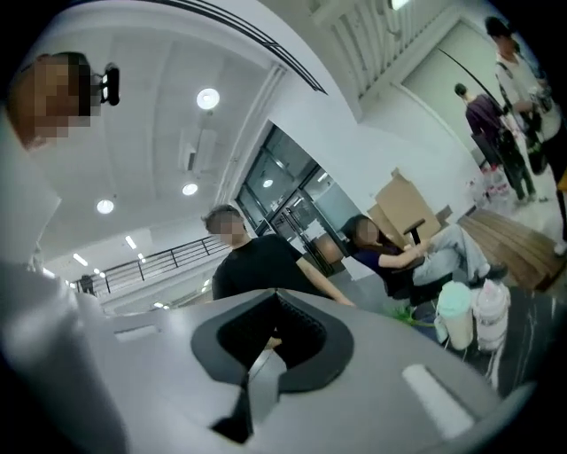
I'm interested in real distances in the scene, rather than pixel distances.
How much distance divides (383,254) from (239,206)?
17.796 feet

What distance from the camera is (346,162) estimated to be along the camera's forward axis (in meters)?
2.378

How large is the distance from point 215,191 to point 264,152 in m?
2.913

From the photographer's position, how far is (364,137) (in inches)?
79.46

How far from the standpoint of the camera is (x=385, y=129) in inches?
68.04

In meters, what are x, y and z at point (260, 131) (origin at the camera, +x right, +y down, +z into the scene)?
(-0.619, -2.721, 3.458)

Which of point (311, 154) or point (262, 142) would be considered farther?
point (262, 142)

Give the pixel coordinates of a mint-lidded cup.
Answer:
(454, 311)

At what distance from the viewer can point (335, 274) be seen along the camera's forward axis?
11.228 ft

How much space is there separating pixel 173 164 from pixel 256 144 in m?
2.837

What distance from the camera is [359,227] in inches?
36.37

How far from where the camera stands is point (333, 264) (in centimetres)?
347.7

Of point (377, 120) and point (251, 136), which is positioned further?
point (251, 136)

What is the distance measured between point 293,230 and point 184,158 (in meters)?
3.888

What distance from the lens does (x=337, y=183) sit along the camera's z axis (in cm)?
288.2

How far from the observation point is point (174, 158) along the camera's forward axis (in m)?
3.333

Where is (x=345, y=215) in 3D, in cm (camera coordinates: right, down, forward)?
(152.3, -20.9, 294.6)
